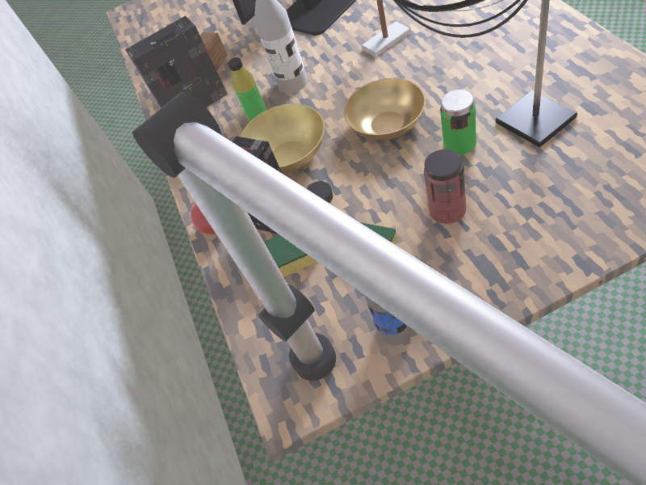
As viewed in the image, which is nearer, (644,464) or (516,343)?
(644,464)

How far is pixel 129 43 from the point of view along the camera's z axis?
5.596 ft

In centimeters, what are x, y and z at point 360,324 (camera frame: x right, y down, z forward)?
(6.5, 14.1, 96.7)

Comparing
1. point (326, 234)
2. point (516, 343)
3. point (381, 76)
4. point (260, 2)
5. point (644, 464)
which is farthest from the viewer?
point (381, 76)

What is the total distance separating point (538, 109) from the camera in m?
1.11

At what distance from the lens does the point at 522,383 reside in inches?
13.29

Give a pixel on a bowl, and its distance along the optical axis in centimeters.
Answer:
[384, 108], 126.0 centimeters

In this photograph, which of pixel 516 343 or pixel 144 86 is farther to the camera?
pixel 144 86

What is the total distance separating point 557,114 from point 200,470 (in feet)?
3.69

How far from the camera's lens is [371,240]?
0.41m

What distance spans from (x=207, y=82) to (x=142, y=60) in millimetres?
172

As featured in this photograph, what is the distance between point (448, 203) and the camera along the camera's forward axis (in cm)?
99.0

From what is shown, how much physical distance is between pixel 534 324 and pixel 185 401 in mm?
1069

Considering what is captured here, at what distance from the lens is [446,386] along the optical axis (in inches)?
66.79

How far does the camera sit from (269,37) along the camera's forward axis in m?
1.26

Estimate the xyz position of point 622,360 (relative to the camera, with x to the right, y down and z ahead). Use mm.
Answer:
(867, 339, 1620)

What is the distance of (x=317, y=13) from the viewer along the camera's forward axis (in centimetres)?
153.9

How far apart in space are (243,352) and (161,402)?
1.423 feet

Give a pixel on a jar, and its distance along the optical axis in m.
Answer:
(445, 186), 0.954 m

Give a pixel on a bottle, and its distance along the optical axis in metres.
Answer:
(245, 89), 1.259 metres
